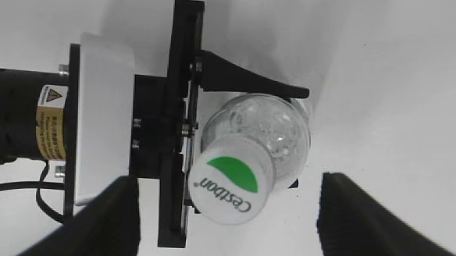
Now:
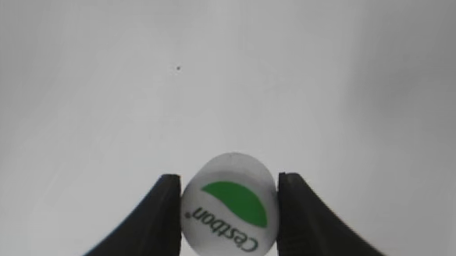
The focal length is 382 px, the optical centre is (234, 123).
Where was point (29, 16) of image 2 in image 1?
out of view
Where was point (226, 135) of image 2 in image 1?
out of view
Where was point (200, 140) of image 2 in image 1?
out of view
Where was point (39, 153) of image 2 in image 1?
[433, 145]
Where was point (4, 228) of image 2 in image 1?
[381, 193]
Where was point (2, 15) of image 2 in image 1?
[444, 41]
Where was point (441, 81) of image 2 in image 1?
out of view
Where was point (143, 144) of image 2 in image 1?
out of view
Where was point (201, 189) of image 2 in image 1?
moved
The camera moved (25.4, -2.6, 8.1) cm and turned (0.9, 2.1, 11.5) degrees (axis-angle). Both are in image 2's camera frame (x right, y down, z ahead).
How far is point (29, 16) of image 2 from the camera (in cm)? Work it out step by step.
In image 1: out of view, so can't triangulate
Depth by eye ≈ 20.7 cm
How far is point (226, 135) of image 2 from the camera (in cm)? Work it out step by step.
In image 1: out of view, so can't triangulate
Depth by eye ≈ 20.4 cm
